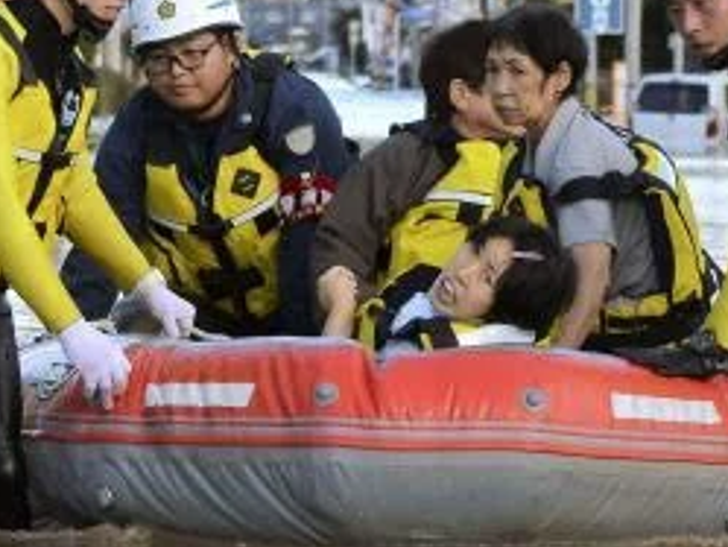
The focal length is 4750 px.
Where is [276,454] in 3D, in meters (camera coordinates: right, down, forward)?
(-0.24, 0.50, 13.01)

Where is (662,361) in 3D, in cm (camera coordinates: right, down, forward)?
(84, 25, 1330)

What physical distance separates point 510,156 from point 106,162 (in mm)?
1204

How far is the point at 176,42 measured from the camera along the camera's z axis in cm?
1363

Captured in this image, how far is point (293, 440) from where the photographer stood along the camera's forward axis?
42.6 feet

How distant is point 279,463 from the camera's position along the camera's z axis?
13034 mm

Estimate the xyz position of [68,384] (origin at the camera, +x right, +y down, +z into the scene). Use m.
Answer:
(-0.84, 0.32, 13.57)

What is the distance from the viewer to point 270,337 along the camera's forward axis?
13513 mm

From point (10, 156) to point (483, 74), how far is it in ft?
6.05

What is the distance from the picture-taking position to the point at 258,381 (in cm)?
1303

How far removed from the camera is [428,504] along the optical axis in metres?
13.1

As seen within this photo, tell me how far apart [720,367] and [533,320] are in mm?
616

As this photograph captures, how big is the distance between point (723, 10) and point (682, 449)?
1.23m

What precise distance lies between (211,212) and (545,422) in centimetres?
155

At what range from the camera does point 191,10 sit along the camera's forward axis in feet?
44.6

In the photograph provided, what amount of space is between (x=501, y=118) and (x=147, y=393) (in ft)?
4.71

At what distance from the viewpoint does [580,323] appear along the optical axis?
44.9 feet

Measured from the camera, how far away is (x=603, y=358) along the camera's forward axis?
1330 cm
